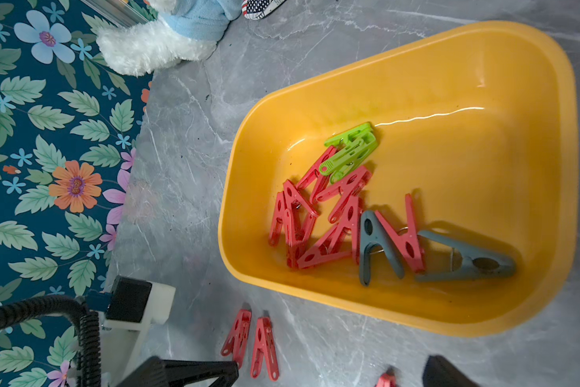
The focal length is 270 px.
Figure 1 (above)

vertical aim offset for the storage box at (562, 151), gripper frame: 5.9 cm up
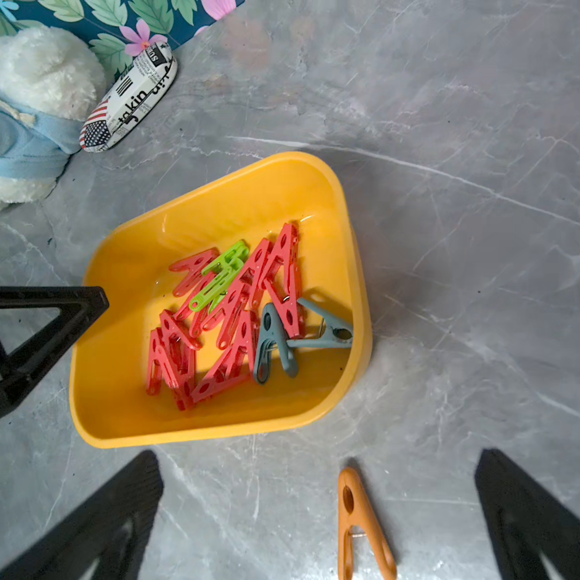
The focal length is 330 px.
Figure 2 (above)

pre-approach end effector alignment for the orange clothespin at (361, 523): 3.0 cm to the right, 11.9 cm down
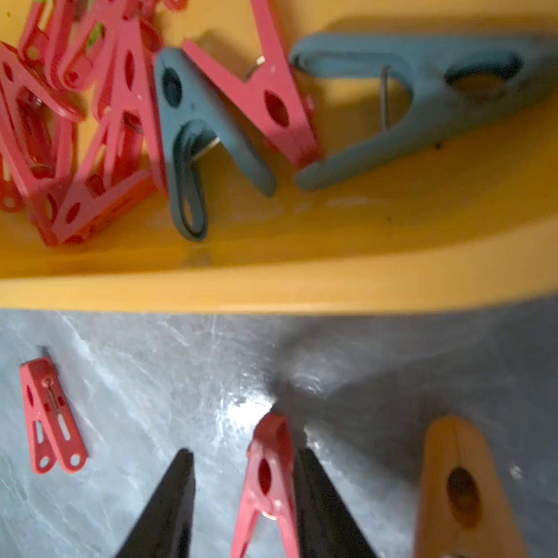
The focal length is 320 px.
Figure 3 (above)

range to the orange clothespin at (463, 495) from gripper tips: 5.9 cm
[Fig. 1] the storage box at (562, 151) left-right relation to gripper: right
